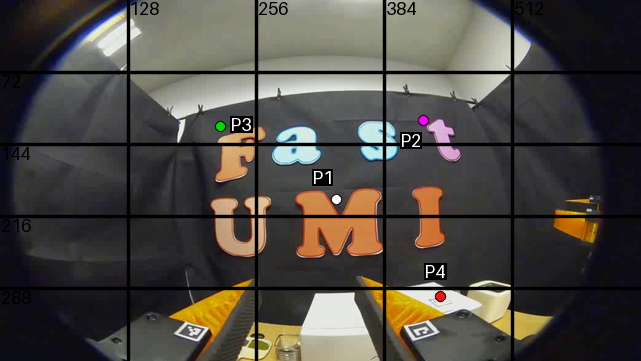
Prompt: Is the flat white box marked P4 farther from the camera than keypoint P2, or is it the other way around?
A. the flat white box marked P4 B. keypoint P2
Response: B

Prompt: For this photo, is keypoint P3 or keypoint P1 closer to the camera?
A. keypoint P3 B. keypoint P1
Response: B

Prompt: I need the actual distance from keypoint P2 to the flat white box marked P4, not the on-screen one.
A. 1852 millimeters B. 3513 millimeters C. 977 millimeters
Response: C

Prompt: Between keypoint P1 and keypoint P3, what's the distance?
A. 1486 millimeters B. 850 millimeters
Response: B

